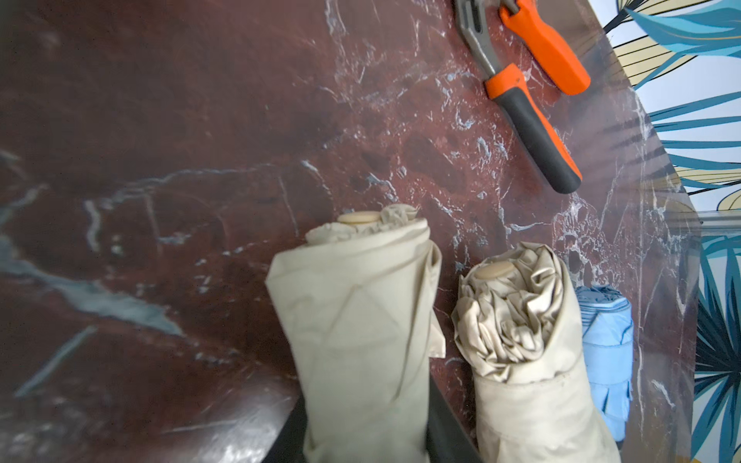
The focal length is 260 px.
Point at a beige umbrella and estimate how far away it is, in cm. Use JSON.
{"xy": [515, 314], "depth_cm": 12.3}
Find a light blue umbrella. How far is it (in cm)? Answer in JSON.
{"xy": [606, 307], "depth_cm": 18.9}
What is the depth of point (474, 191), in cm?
17.3
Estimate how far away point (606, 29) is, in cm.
32.1
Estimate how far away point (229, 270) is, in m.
0.10
